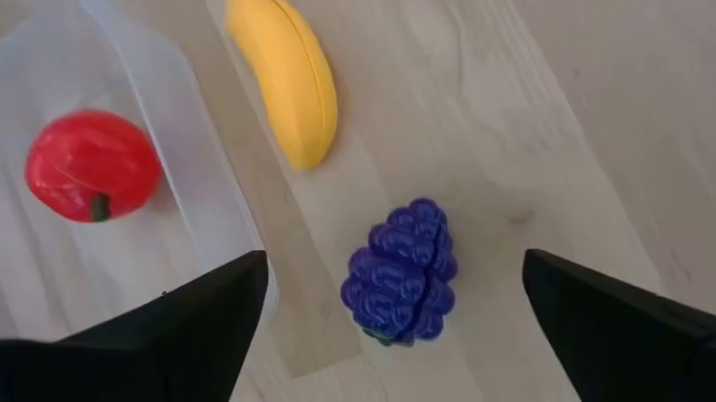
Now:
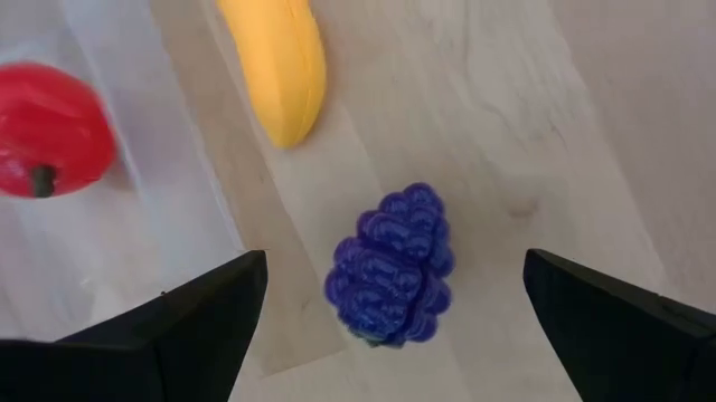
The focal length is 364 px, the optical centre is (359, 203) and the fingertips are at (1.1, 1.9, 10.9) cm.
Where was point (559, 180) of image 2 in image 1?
[552, 188]
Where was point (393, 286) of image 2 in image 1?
[401, 289]
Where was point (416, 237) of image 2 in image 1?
[420, 245]
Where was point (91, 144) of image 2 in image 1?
[137, 175]
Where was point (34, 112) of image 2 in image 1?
[93, 151]
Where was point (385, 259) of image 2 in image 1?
[393, 266]
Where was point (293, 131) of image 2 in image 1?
[311, 156]
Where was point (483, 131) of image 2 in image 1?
[479, 148]
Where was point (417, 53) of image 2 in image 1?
[417, 81]
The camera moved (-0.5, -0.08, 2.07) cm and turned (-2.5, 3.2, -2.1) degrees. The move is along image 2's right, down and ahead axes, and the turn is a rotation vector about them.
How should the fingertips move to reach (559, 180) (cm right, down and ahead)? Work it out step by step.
Same point in image 1: (552, 188)
Lens distortion: small
Without the rotation = (552, 188) rotated by (2.5, -3.2, 2.1) degrees = (528, 179)
Disparity in x = 528 - 559 = -31 px
Pixels from centre = 528 - 359 = 169 px
Depth = (focal length · move right - pixels from centre · move ahead) / disparity = (364 · (-0.5) - 169 · 2.07) / (-31) = (-182 - 349.83) / (-31) = -531.83 / (-31) = 17.2 cm
Right of the camera ≈ 9.6 cm
Down from the camera ≈ -1.1 cm
From the fingertips = (right, down, depth) - fingertips = (9.6, -1.1, 17.2) - (1.1, 1.9, 10.9) = (8.5, -3.0, 6.3) cm
Would the fingertips close on that exact spot? no
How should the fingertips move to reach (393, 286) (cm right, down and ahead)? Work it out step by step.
Same point in image 1: (401, 289)
Lens distortion: small
Without the rotation = (401, 289) rotated by (2.5, -3.2, 2.1) degrees = (377, 273)
Disparity in x = 377 - 393 = -16 px
Pixels from centre = 377 - 359 = 18 px
Depth = (focal length · move right - pixels from centre · move ahead) / disparity = (364 · (-0.5) - 18 · 2.07) / (-16) = (-182 - 37.26) / (-16) = -219.26 / (-16) = 13.7 cm
Right of the camera = (x - centre x) · depth / focal length = (393 - 359) · 13.7 / 364 = 1.3 cm
Down from the camera = (y - centre y) · depth / focal length = (286 - 203) · 13.7 / 364 = 3.1 cm
From the fingertips = (right, down, depth) - fingertips = (1.3, 3.1, 13.7) - (1.1, 1.9, 10.9) = (0.2, 1.2, 2.8) cm
Would the fingertips close on that exact spot? no
